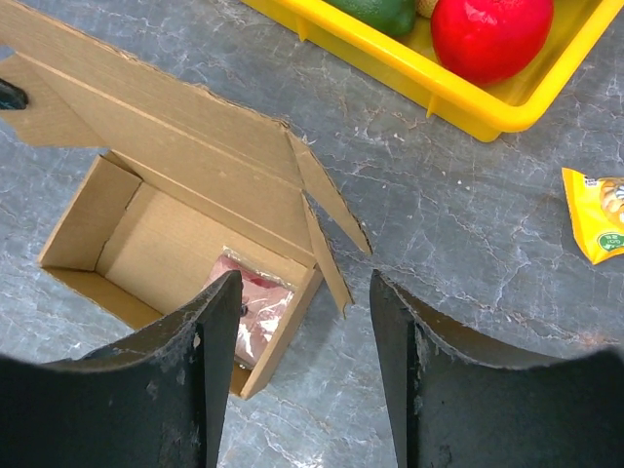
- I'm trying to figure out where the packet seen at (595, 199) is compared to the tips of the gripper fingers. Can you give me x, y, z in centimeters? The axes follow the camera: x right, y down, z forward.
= (18.8, -4.1, 9.7)
